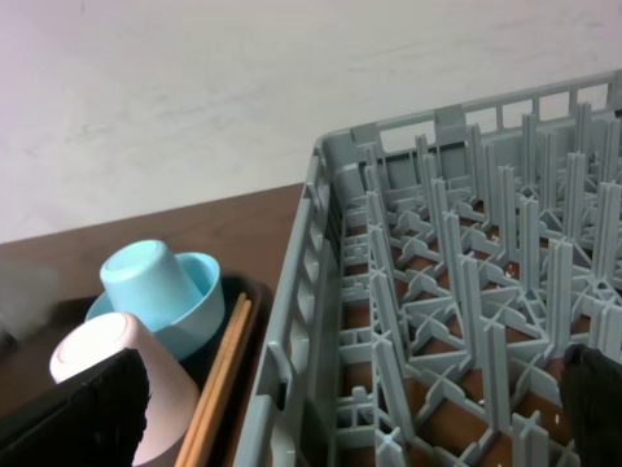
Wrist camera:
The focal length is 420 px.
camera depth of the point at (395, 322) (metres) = 0.271
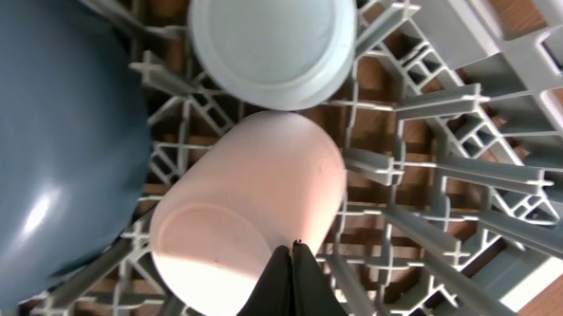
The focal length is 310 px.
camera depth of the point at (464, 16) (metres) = 0.178
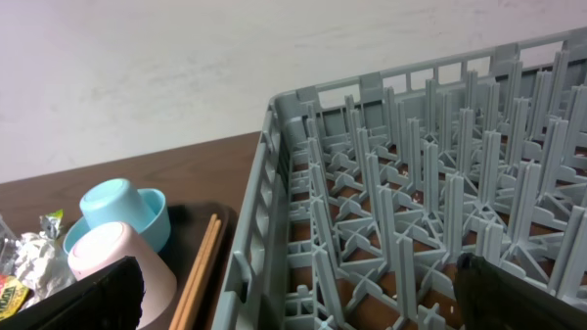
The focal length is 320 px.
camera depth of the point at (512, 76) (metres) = 0.405
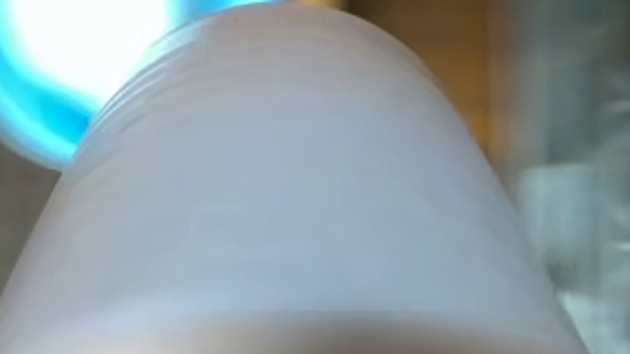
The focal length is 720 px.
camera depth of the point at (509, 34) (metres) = 0.298
